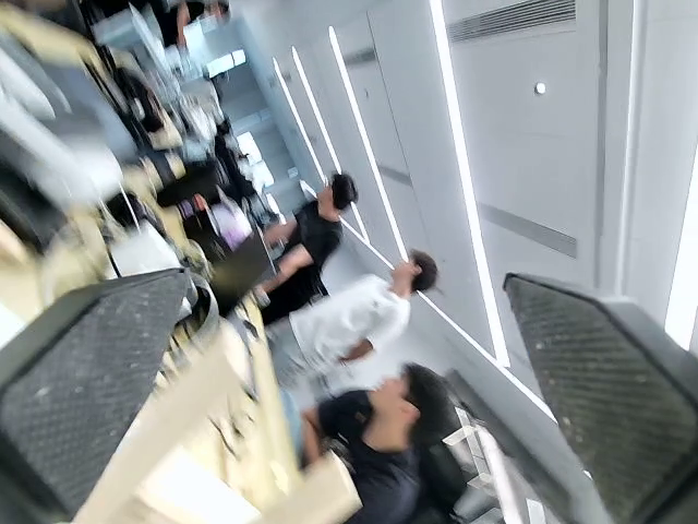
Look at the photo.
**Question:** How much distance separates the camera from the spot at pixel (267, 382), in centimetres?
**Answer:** Looks like 108.1 cm.

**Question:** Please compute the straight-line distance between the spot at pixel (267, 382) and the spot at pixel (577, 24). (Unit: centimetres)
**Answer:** It's about 234.9 cm.

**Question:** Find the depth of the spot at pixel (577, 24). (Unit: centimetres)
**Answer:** The camera is 175.1 cm from the spot at pixel (577, 24).

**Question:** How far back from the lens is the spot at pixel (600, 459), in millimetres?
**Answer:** Looks like 57 mm.

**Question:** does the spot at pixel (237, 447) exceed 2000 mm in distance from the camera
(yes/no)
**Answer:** No

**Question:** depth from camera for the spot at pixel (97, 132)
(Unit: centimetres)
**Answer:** Around 46.9 cm.

